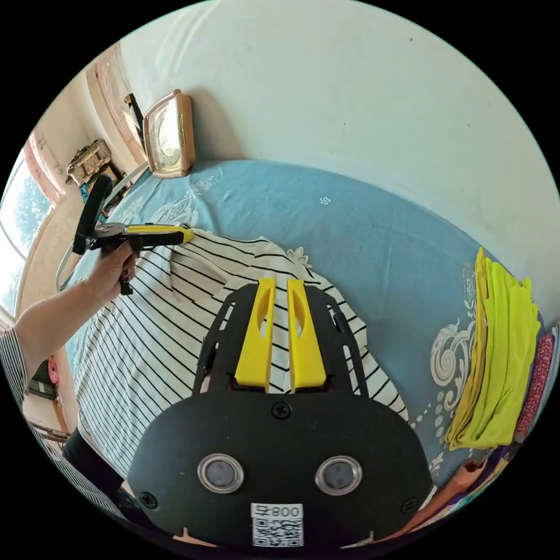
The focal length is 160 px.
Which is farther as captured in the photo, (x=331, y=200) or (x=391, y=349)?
(x=331, y=200)

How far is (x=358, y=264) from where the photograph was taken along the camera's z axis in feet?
1.053

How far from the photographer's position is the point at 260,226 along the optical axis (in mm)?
401

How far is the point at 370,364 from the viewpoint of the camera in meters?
0.237

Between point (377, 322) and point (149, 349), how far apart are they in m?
0.503

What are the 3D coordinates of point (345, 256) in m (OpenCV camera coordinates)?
(0.141, -0.059, 0.333)

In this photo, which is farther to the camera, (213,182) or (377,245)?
(213,182)

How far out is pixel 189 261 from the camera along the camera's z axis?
381 millimetres

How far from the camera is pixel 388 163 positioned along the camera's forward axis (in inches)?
13.70

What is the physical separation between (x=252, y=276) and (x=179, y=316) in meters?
0.192

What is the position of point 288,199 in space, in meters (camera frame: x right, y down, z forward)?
(0.023, -0.240, 0.430)

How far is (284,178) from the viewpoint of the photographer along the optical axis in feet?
1.575

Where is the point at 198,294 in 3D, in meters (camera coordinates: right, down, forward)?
(-0.183, 0.025, 0.338)

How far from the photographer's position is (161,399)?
0.796 ft

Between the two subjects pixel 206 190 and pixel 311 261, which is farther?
pixel 206 190

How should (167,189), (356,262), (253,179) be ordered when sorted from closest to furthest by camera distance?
(356,262) < (253,179) < (167,189)

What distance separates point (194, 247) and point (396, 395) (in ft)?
1.827

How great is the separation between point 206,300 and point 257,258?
145 mm

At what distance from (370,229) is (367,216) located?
48 mm

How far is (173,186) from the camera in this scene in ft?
2.017

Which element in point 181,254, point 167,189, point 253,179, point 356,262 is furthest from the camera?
point 167,189

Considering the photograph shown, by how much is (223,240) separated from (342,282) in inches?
11.73

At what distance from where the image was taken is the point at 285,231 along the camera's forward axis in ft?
1.256
